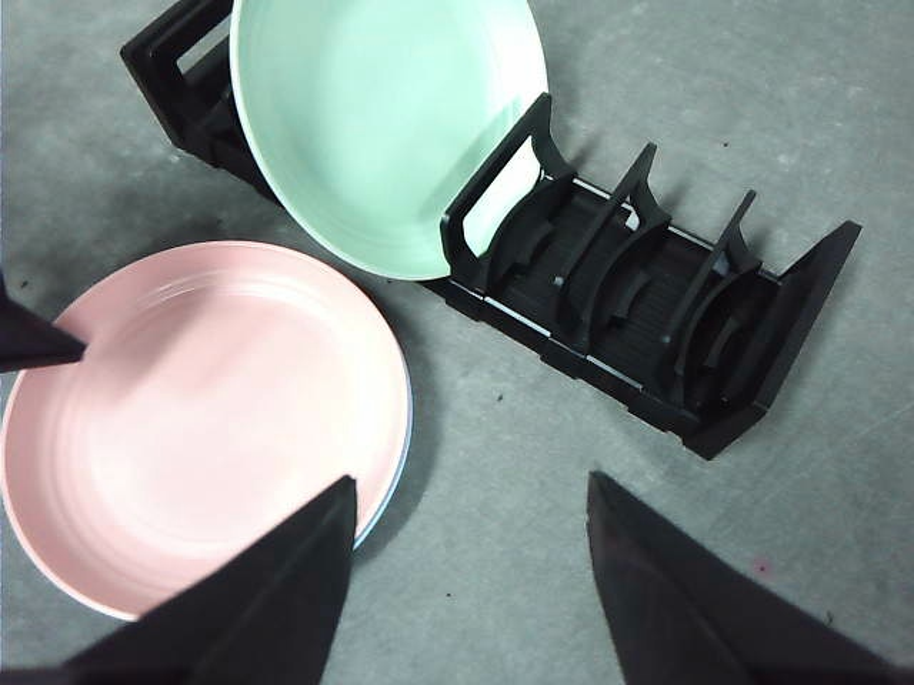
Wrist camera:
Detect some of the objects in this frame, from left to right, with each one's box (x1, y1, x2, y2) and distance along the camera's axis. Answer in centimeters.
- pink plate: [1, 243, 411, 619]; 36.3 cm
- black dish rack: [121, 0, 860, 458]; 35.5 cm
- light green plate: [230, 0, 547, 280]; 35.4 cm

